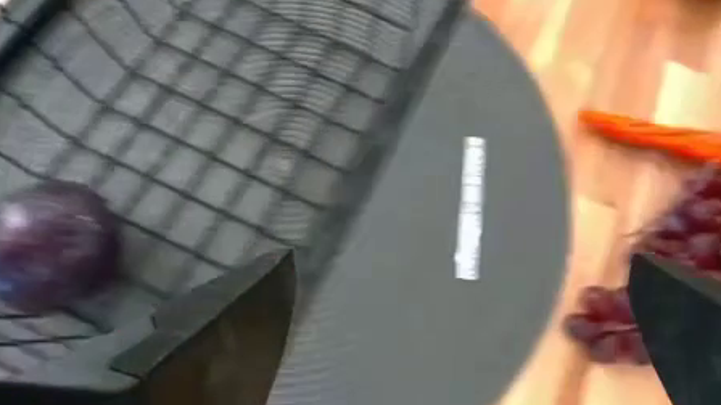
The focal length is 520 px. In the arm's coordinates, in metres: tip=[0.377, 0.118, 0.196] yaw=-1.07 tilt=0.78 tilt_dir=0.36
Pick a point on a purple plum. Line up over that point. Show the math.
Purple plum: at (53, 241)
Going straight down, the gripper lands at: (395, 365)
Error right in the image ≈ -0.171 m
Error up in the image ≈ 0.049 m
Image right, in the arm's axes = (cos(yaw), sin(yaw)) = (cos(-1.07), sin(-1.07)) = (0.480, -0.877)
Image up, in the arm's axes = (-sin(yaw), cos(yaw)) = (0.877, 0.480)
Move = error right * image right + error up * image up = -0.171 * (0.480, -0.877) + 0.049 * (0.877, 0.480) = (-0.039, 0.173) m
Target = tip + move = (0.377, 0.118) + (-0.039, 0.173) = (0.338, 0.291) m
Distance to move = sqrt((-0.039)^2 + 0.173^2) = 0.177 m
Lined up already (within 0.02 m)? 0.177 >= 0.02, so no
